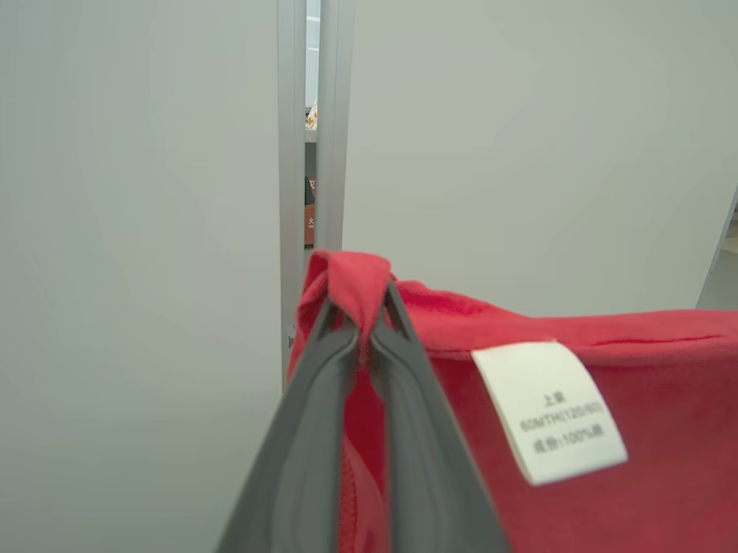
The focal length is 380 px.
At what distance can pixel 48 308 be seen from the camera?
1.260ft

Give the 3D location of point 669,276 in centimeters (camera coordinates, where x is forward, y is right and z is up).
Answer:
(78.4, 61.3, 0.1)

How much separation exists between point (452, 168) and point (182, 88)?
1.129 feet

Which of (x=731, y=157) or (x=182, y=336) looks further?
(x=731, y=157)

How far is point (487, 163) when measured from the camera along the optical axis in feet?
1.755

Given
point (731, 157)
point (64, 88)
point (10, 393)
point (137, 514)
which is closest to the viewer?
point (64, 88)

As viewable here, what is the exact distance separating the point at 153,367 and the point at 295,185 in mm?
286

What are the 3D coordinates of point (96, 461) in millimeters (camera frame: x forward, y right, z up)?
(458, -350, -239)

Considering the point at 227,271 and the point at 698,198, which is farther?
the point at 698,198

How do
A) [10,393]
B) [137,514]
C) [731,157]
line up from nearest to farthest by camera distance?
1. [10,393]
2. [137,514]
3. [731,157]

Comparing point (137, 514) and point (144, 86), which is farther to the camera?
point (137, 514)

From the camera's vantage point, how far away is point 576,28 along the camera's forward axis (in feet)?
1.707

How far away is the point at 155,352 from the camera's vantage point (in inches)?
17.49

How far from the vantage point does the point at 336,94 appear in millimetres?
429

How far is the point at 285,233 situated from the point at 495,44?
0.366m

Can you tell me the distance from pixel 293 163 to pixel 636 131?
0.570 m

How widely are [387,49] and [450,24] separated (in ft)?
0.298

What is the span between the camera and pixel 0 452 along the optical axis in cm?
40.9

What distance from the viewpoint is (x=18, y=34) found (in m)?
0.302

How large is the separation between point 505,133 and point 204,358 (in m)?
0.509

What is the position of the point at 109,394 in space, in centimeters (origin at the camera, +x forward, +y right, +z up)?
(43.9, -31.6, -14.5)

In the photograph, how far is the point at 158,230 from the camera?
403 millimetres

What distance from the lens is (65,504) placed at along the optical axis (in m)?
0.460
